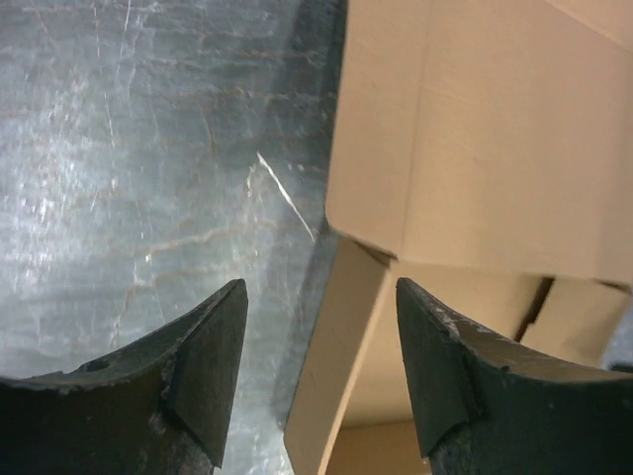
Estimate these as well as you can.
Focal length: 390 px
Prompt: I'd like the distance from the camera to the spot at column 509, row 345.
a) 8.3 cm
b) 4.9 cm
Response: a

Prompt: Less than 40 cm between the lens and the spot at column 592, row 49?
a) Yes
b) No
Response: a

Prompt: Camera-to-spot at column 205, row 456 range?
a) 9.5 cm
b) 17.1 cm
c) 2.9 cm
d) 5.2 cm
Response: a

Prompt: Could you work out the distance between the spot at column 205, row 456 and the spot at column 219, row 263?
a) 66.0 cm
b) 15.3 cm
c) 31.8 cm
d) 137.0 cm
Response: b

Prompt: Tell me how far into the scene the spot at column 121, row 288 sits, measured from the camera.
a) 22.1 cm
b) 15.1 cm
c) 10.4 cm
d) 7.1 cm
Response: a

